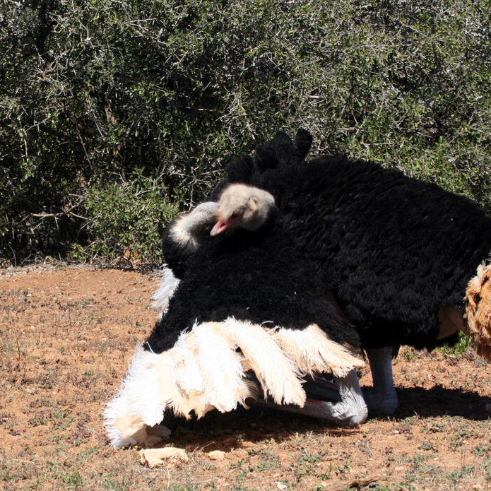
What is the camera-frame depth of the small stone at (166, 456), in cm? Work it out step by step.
Opposite edges: (139, 459), (187, 454)
Real size across the line of sight ≈ 24.5 cm
Size in pixels = √((187 - 139)² + (459 - 454)²) = 48 px
Focal length ≈ 1750 px
Distance from the camera = focal length · real size / size in pixels = 1750 · 24.5 / 48 = 893.2 cm
